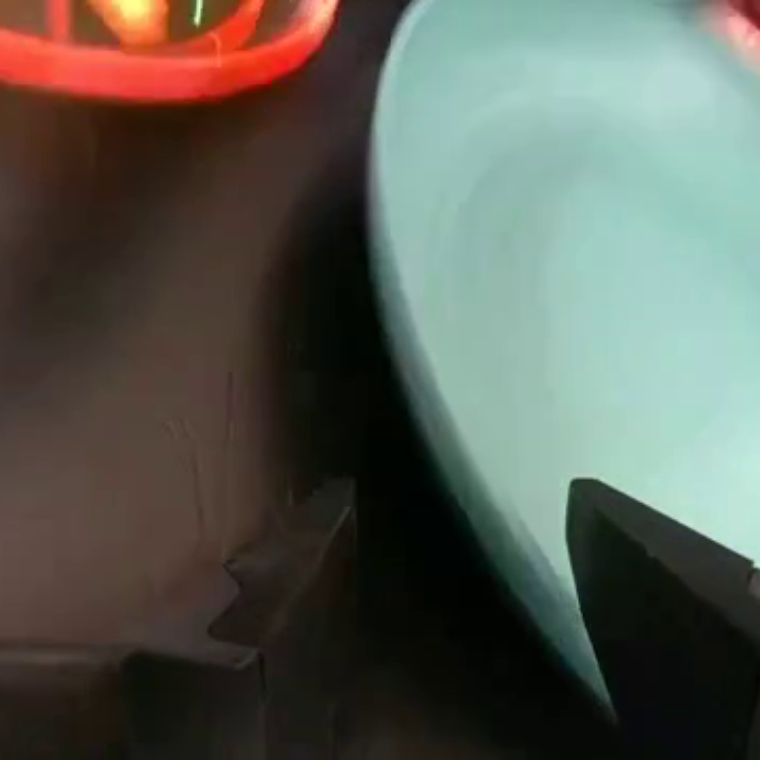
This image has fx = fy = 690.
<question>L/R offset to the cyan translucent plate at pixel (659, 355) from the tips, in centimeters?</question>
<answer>Right by 6 centimeters.</answer>
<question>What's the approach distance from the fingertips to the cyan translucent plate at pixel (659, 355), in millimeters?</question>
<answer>About 82 millimeters.</answer>
